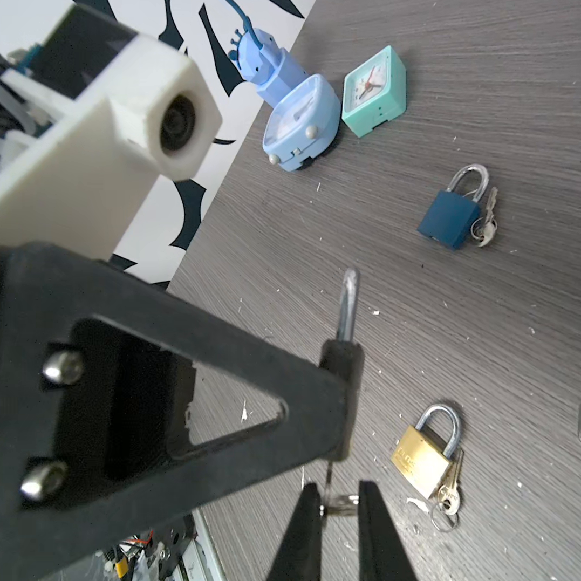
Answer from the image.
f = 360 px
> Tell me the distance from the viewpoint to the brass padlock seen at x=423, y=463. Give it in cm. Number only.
23.2
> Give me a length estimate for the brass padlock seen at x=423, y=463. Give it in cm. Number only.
5.2
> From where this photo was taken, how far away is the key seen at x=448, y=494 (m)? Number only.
0.224
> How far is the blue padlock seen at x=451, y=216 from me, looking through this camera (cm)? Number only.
27.3
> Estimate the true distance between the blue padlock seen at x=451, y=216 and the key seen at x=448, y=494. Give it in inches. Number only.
7.0
